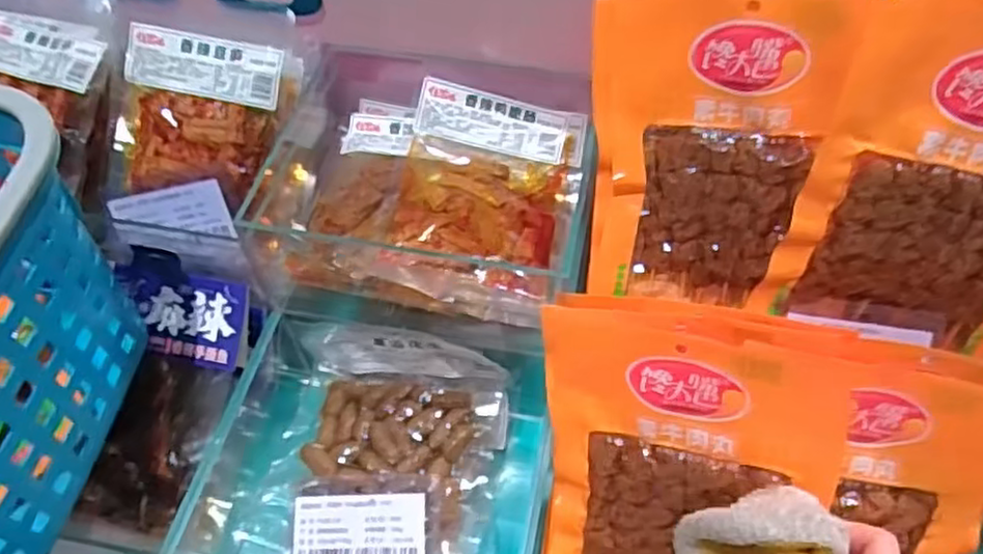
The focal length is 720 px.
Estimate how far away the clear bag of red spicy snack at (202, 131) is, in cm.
51.2
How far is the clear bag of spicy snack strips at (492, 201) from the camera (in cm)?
50.1
